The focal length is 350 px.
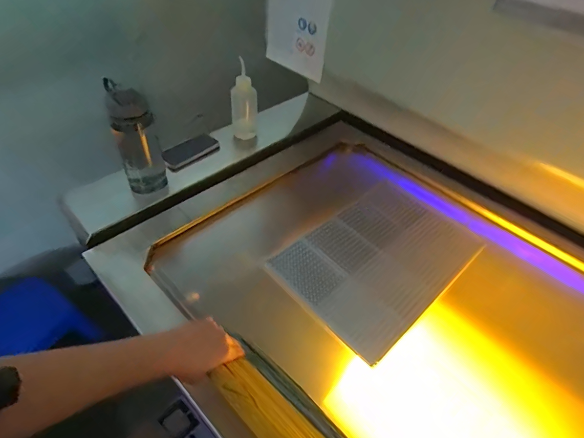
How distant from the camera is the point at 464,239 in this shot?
1.042m

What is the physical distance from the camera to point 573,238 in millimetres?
933

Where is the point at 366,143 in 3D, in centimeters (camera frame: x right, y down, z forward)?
(21.9, -22.3, 103.4)

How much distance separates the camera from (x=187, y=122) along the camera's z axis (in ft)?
4.656

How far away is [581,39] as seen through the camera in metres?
0.591

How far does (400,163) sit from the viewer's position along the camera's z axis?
1.049 meters

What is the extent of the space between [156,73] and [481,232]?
1174 mm

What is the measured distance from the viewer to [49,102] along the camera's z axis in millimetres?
844

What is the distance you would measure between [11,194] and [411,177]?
1.159 metres

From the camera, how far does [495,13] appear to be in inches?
23.31

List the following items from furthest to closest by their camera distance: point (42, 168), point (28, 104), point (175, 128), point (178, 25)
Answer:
point (175, 128), point (178, 25), point (42, 168), point (28, 104)

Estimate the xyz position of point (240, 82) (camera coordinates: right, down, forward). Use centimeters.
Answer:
(-13.2, -34.8, 89.6)

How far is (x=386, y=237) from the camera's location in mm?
1100

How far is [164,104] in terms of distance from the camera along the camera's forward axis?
1332 mm

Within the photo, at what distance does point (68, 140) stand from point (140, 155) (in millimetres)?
345

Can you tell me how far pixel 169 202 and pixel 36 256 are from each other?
81.4cm

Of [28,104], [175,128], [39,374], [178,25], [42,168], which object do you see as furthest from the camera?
[175,128]

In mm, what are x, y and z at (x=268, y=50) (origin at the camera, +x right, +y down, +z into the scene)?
(-63, -460, 960)

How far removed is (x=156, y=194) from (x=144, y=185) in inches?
1.42

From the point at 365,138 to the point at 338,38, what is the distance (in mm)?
295

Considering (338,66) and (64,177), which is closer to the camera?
(338,66)

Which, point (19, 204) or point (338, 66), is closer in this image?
point (338, 66)

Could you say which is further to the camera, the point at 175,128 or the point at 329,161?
the point at 175,128
